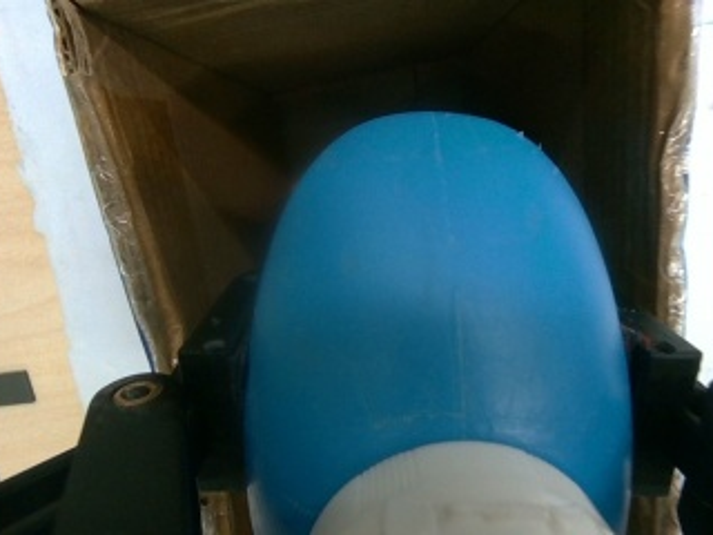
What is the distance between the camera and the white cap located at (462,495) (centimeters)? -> 5.2
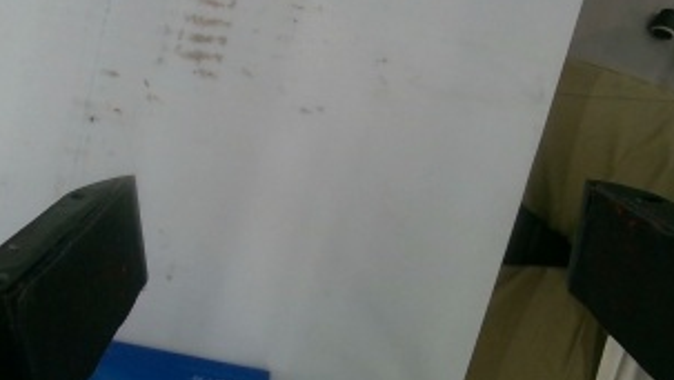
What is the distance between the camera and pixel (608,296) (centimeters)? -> 8.8
